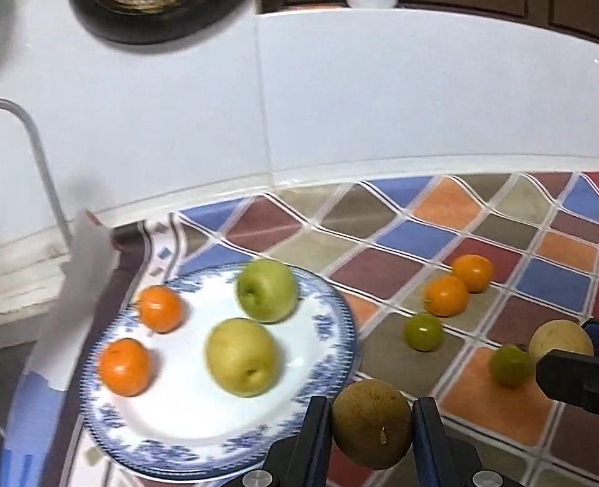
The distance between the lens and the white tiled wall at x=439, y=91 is 41.6 cm.
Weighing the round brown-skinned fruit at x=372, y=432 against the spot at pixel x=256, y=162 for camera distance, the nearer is the round brown-skinned fruit at x=372, y=432.
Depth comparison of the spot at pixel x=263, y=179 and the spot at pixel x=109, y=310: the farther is the spot at pixel x=263, y=179.
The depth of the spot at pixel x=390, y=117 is 42.9 cm.
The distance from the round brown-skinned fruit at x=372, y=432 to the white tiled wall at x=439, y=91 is 42.0 cm.
